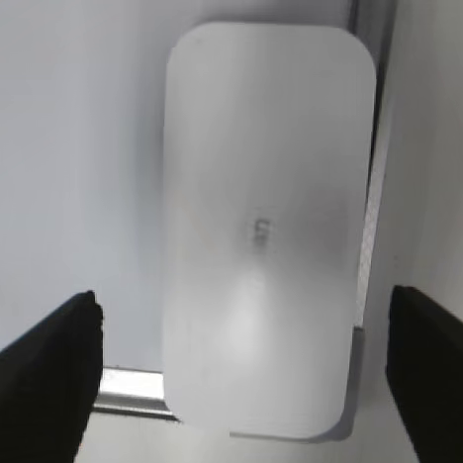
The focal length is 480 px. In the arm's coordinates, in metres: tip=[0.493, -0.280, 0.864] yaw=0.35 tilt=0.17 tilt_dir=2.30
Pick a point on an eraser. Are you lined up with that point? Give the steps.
Eraser: pixel (265, 228)
Going straight down, the gripper lands at: (248, 267)
Offset right in the picture: about 0.006 m
Offset up in the picture: about 0.013 m
Picture right, in the arm's axes = (cos(yaw), sin(yaw)) = (cos(0.35), sin(0.35)) = (0.939, 0.343)
Picture up, in the arm's axes = (-sin(yaw), cos(yaw)) = (-0.343, 0.939)
Move = offset right * picture right + offset up * picture up = 0.006 * (0.939, 0.343) + 0.013 * (-0.343, 0.939) = (0.001, 0.014) m
Target = tip + move = (0.493, -0.280) + (0.001, 0.014) = (0.494, -0.266) m
Distance to move = sqrt(0.001^2 + 0.014^2) = 0.014 m
Lined up (within 0.02 m)? 0.014 < 0.02, so yes
